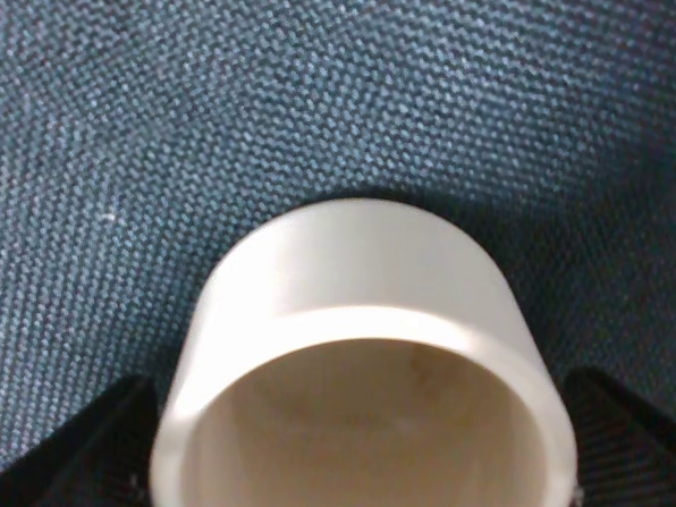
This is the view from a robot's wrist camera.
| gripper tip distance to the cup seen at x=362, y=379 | 0.008 m |
